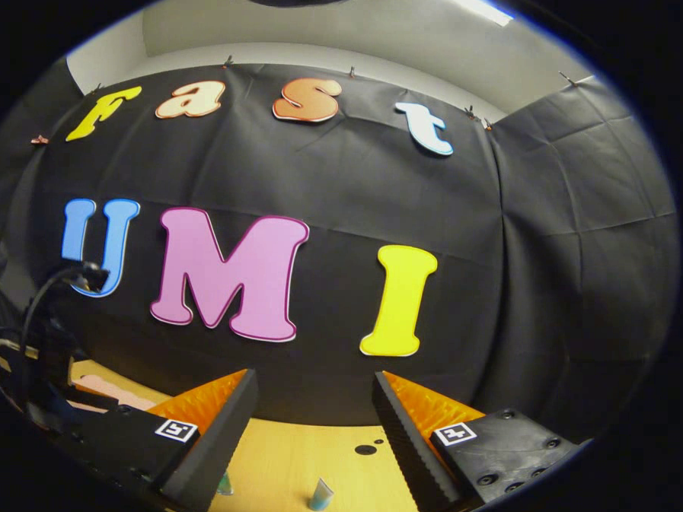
At what distance from the camera does the spot at pixel 375,336 appear?
a: 0.541 meters
b: 0.295 meters
c: 0.991 meters
=> a: 0.541 meters
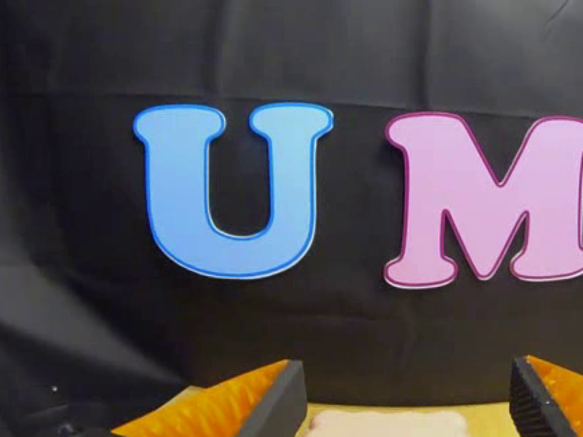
At what distance from the camera does the spot at pixel 241,321 appear?
a: 0.753 meters
b: 1.356 meters
c: 2.441 meters
d: 4.393 meters
=> a: 0.753 meters
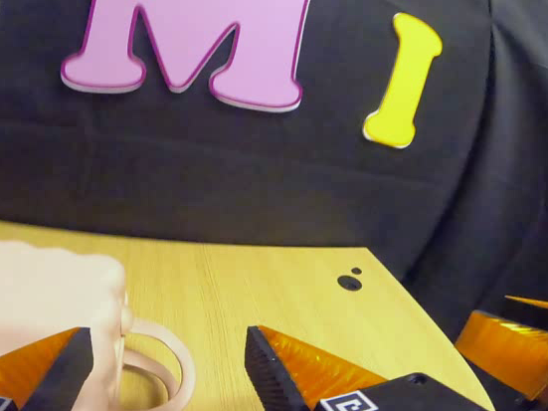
At what distance from the camera does the spot at pixel 229,353 appear?
a: 0.688 meters
b: 0.404 meters
=> b: 0.404 meters
